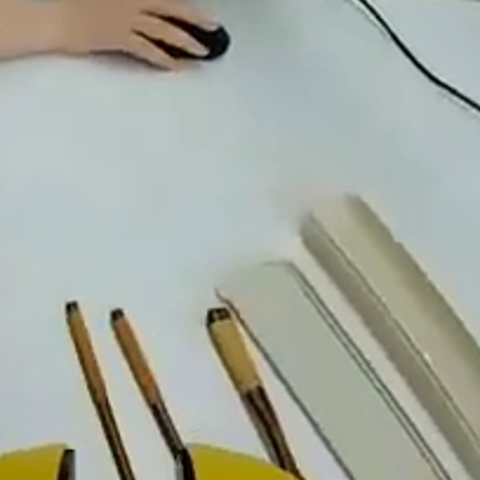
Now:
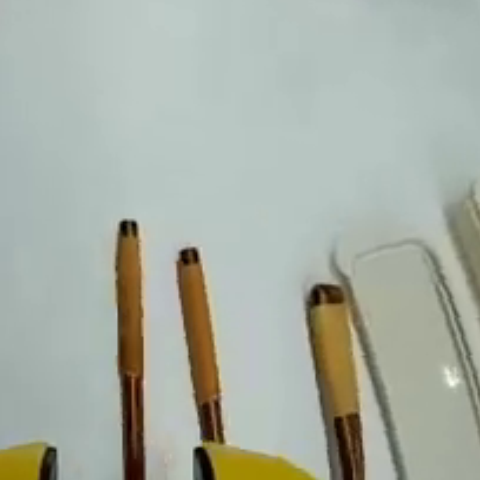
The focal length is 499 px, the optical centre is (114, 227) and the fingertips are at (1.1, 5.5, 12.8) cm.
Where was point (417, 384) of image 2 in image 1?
[303, 356]
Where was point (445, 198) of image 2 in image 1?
[297, 222]
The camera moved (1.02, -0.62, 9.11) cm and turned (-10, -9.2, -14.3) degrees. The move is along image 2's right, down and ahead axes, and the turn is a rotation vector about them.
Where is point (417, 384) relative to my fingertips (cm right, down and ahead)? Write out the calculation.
Match in image 1: (303, 356)
Lens distortion: too large to triangulate
Depth ~ 17.7 cm
Right of the camera ~ 12.9 cm
Down from the camera ~ 6.7 cm
Offset = (right, down, depth) - fingertips = (12.9, 6.7, 17.7) - (1.1, 5.5, 12.8) = (11.8, 1.2, 4.9) cm
If I closed now, would that point be between the fingertips? no
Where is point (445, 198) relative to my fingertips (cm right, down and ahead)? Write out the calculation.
Match in image 1: (297, 222)
Lens distortion: too large to triangulate
Depth ~ 22.4 cm
Right of the camera ~ 17.7 cm
Down from the camera ~ -1.5 cm
Offset = (right, down, depth) - fingertips = (17.7, -1.5, 22.4) - (1.1, 5.5, 12.8) = (16.6, -7.0, 9.6) cm
If I closed now, would that point be between the fingertips? no
